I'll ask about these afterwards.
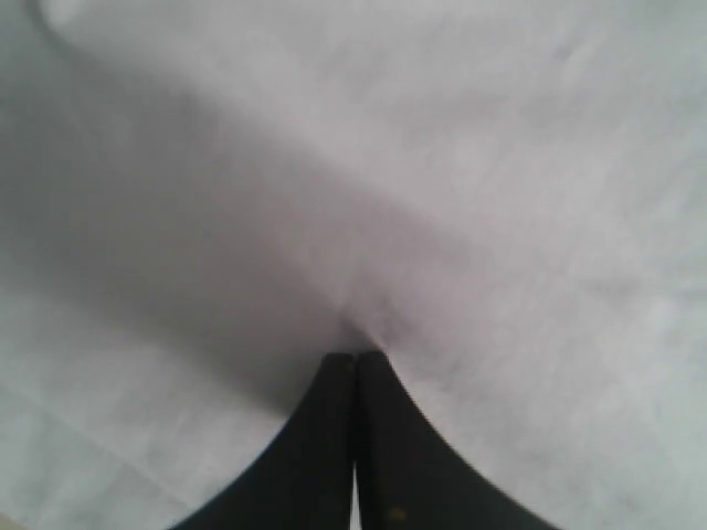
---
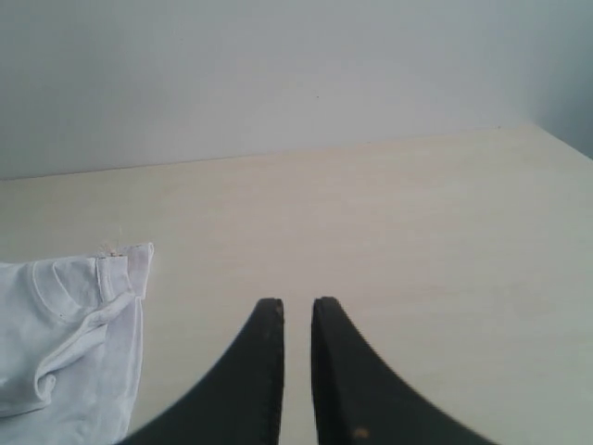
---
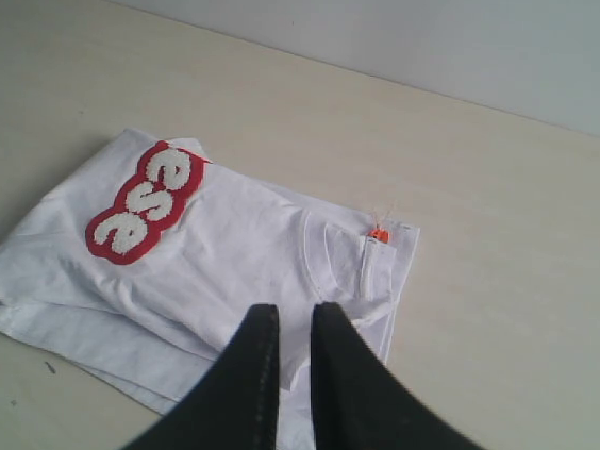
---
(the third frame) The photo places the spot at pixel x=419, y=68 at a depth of sixty-two centimetres.
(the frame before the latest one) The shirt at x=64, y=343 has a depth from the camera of thirty-two centimetres.
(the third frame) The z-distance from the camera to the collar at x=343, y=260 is forty-four centimetres.
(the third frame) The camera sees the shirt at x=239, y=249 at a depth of forty-five centimetres.
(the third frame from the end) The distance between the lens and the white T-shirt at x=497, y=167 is eleven centimetres.
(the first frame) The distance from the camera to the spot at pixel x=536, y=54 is ten centimetres.
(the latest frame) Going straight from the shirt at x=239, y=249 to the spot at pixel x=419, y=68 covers thirty-three centimetres.
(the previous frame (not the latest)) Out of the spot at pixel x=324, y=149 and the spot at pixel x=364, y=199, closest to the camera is the spot at pixel x=364, y=199.
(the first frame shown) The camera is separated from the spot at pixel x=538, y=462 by twelve centimetres.
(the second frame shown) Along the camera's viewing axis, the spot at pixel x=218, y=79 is sixty-one centimetres out.
